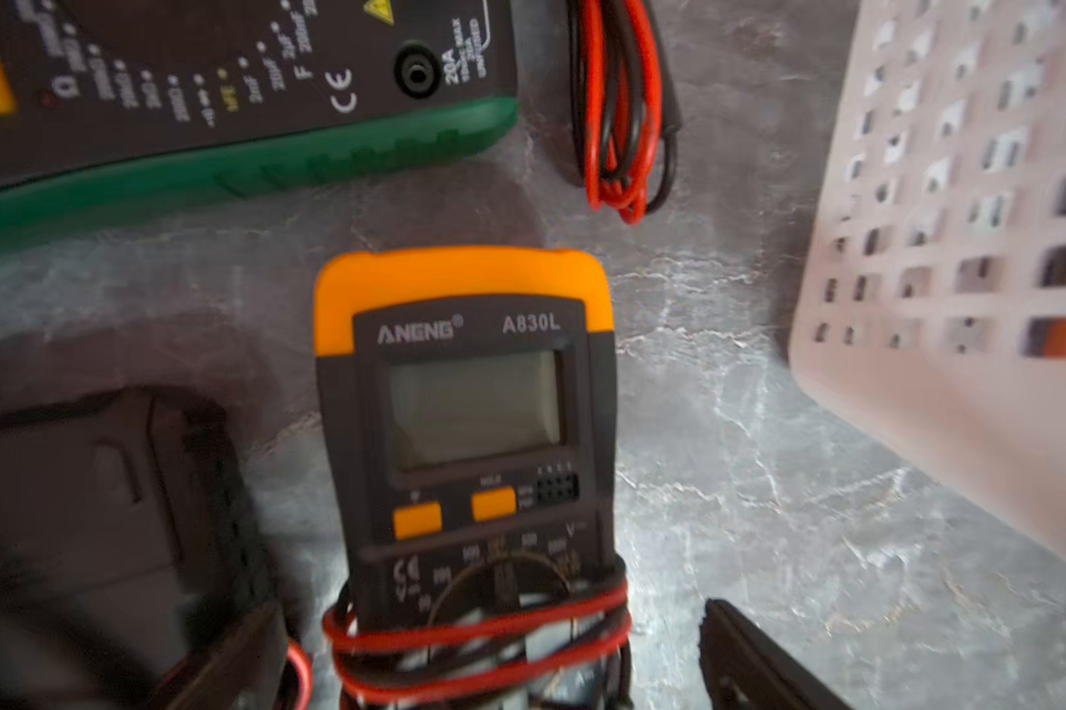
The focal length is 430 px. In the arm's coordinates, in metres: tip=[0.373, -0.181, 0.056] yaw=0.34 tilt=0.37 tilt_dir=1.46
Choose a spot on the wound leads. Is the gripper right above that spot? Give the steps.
Wound leads: pixel (488, 674)
Going straight down, the gripper lands at: (489, 624)
Offset right in the image ≈ -0.001 m
Offset up in the image ≈ -0.006 m
Image right, in the arm's axes = (cos(yaw), sin(yaw)) = (cos(0.34), sin(0.34)) = (0.943, 0.333)
Image up, in the arm's axes = (-sin(yaw), cos(yaw)) = (-0.333, 0.943)
Move = offset right * image right + offset up * image up = -0.001 * (0.943, 0.333) + (-0.006) * (-0.333, 0.943) = (0.001, -0.006) m
Target = tip + move = (0.373, -0.181) + (0.001, -0.006) = (0.374, -0.187) m
Distance to move = sqrt(0.001^2 + (-0.006)^2) = 0.006 m
Lined up (within 0.02 m)? 0.006 < 0.02, so yes
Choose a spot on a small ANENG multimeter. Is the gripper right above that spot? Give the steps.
Small ANENG multimeter: pixel (463, 398)
Going straight down, the gripper lands at: (489, 624)
Offset right in the image ≈ -0.004 m
Offset up in the image ≈ 0.046 m
Image right, in the arm's axes = (cos(yaw), sin(yaw)) = (cos(0.34), sin(0.34)) = (0.943, 0.333)
Image up, in the arm's axes = (-sin(yaw), cos(yaw)) = (-0.333, 0.943)
Move = offset right * image right + offset up * image up = -0.004 * (0.943, 0.333) + 0.046 * (-0.333, 0.943) = (-0.019, 0.042) m
Target = tip + move = (0.373, -0.181) + (-0.019, 0.042) = (0.354, -0.139) m
Distance to move = sqrt((-0.019)^2 + 0.042^2) = 0.046 m
Lined up (within 0.02 m)? 0.046 >= 0.02, so no
